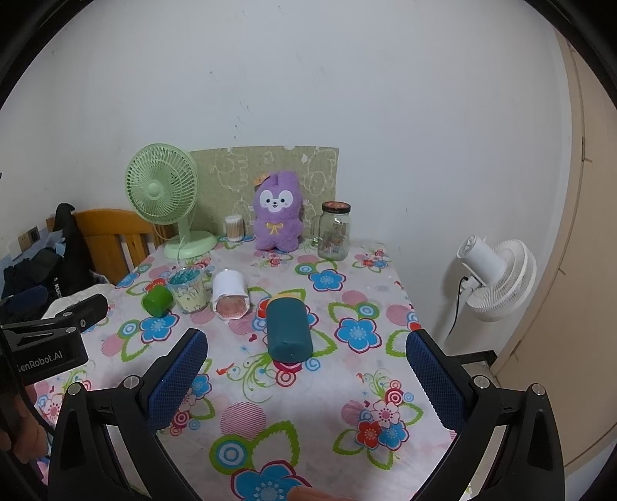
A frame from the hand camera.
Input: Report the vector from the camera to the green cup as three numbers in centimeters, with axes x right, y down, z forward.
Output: (-28.5, 7.4, 38.5)
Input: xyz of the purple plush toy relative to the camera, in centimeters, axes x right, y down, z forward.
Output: (-8.0, -16.5, 62.9)
